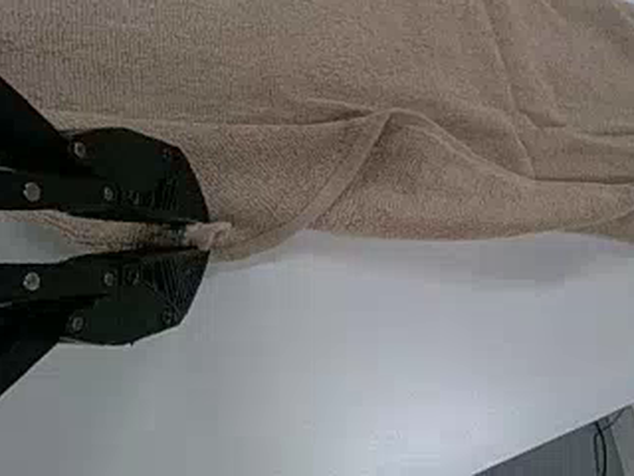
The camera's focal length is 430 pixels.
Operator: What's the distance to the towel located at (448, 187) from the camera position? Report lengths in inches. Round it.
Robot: 10 in
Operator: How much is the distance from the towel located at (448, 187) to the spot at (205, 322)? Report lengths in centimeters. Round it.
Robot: 16 cm
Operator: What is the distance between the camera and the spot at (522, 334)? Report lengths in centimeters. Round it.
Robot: 28 cm
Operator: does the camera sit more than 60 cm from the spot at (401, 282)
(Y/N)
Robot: N
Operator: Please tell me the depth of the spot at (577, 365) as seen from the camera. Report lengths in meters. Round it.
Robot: 0.29 m
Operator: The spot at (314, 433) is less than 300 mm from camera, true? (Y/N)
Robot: Y
